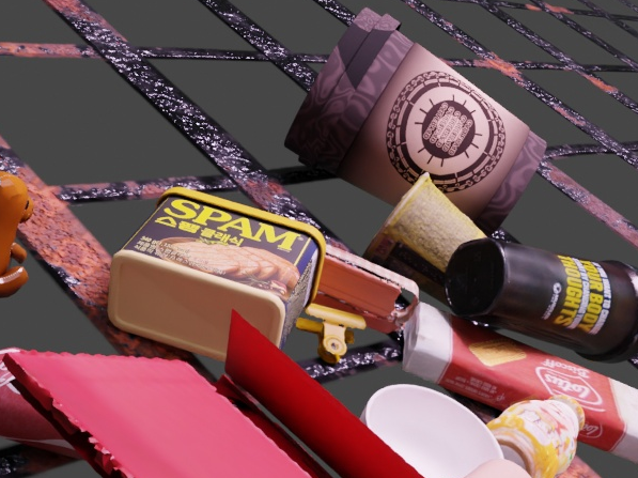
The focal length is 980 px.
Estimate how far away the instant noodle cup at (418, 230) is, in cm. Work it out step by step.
Edge pixels: (428, 173), (375, 262)
Real size: about 9.5 cm
Size in the image = sqrt((428 - 375)^2 + (262 - 173)^2) = 104 px
Distance from the camera = focal length * real size / size in the image = 980 * 9.5 / 104 = 89.5 cm
